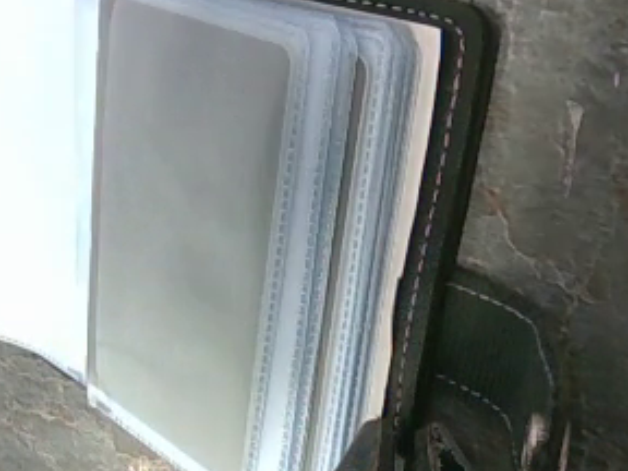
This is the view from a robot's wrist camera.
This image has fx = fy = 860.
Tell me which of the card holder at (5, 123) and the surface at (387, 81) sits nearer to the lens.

the surface at (387, 81)

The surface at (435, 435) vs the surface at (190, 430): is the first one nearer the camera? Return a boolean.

true

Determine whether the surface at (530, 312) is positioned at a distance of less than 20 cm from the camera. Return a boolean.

true

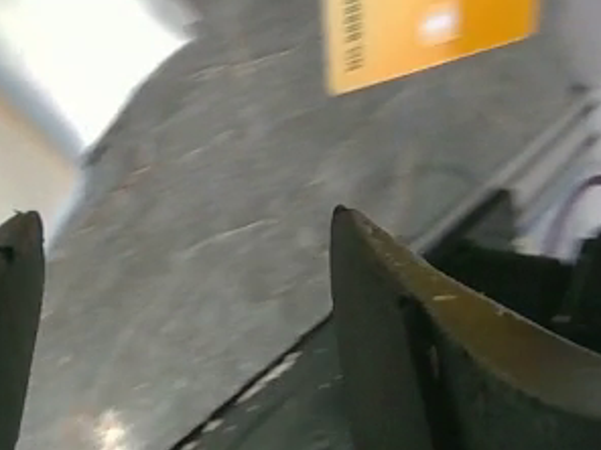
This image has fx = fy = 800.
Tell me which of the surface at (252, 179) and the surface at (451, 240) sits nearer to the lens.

the surface at (252, 179)

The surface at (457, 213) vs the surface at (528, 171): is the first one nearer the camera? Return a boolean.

true

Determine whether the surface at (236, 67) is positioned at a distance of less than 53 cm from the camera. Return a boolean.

true

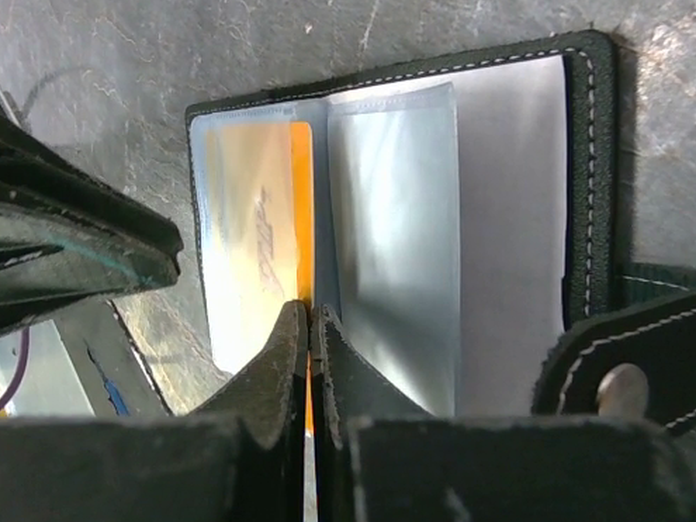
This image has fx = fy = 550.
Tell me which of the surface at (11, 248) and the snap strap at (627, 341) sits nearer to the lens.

the snap strap at (627, 341)

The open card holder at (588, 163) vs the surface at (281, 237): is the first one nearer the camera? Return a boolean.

true

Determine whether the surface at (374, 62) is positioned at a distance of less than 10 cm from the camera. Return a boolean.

false

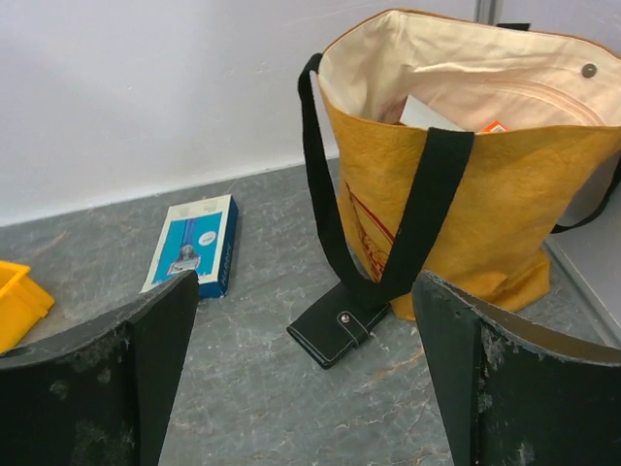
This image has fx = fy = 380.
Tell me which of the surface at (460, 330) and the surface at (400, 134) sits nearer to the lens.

the surface at (460, 330)

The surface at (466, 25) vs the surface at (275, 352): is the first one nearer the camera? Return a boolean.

true

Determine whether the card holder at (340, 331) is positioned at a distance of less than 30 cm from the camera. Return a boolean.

false

